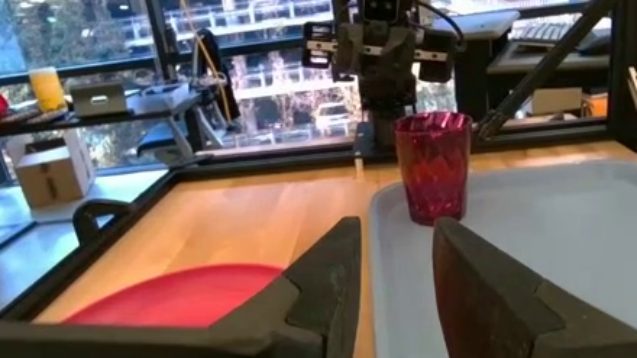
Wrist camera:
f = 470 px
Prompt: width of the cup at (x=432, y=134)? Tell me briefly.
Response: The real width of the cup at (x=432, y=134) is roughly 7.6 cm.

Prompt: How long is the cup at (x=432, y=134)? Tell me briefly.
Response: The estimated length of the cup at (x=432, y=134) is 13.1 cm.

Prompt: What's the depth to the cup at (x=432, y=134)? Tell me briefly.
Response: In camera coordinates, the cup at (x=432, y=134) has a depth of 50.7 cm.

